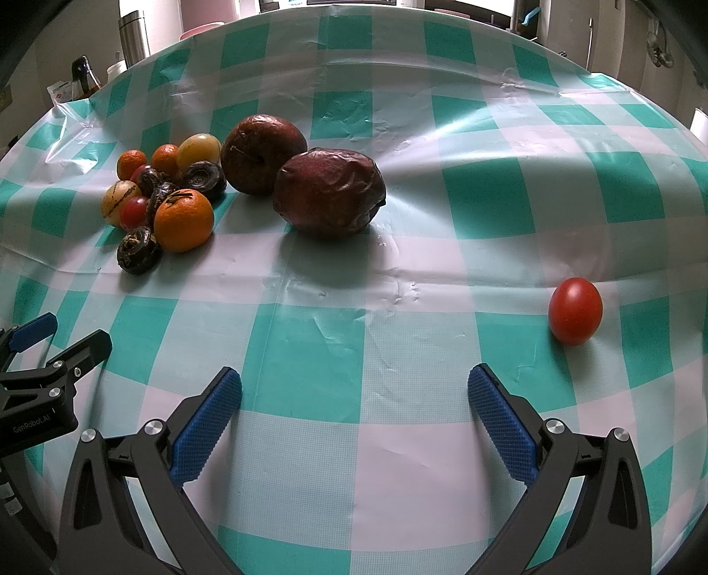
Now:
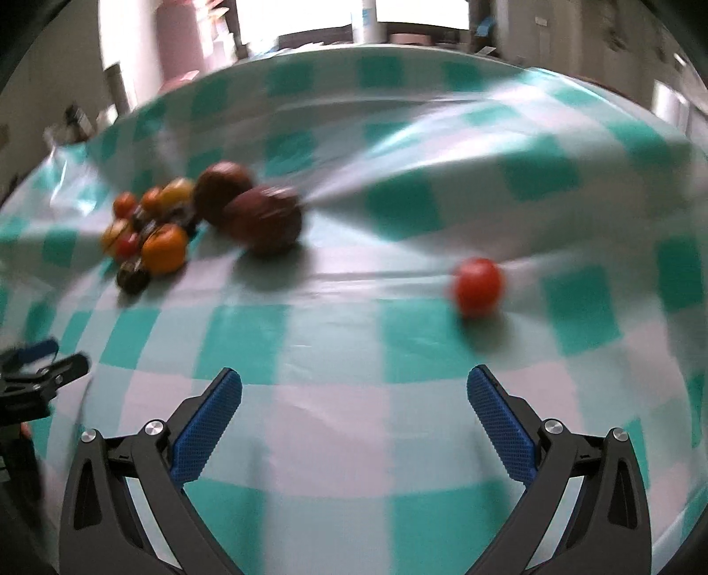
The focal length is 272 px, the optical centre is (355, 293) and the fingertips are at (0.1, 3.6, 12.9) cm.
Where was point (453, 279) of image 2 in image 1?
[549, 296]
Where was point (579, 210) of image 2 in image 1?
[661, 239]
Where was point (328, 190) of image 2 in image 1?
[392, 164]
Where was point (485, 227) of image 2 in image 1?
[574, 240]
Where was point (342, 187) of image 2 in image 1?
[409, 164]
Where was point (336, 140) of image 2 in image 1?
[397, 107]
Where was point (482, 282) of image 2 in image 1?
[585, 307]
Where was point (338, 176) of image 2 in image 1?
[403, 149]
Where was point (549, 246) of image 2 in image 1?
[632, 271]
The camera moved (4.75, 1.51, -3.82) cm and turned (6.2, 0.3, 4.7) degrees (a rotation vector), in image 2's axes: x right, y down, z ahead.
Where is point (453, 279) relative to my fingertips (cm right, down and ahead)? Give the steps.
In image 1: (549, 296)
Lens distortion: too large to triangulate
Estimated depth ≈ 15.4 cm
Right of the camera ≈ 5.8 cm
Down from the camera ≈ -0.8 cm
From the fingertips = (right, down, depth) - fingertips = (5.8, -0.8, 15.4) - (0.1, 3.6, 12.9) = (5.7, -4.4, 2.5) cm
Between the fingers? no
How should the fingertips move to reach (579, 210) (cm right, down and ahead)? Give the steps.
In image 1: (661, 239)
Lens distortion: too large to triangulate
Estimated depth ≈ 13.6 cm
Right of the camera ≈ 15.6 cm
Down from the camera ≈ -5.8 cm
From the fingertips = (right, down, depth) - fingertips = (15.6, -5.8, 13.6) - (0.1, 3.6, 12.9) = (15.5, -9.4, 0.7) cm
Between the fingers? no
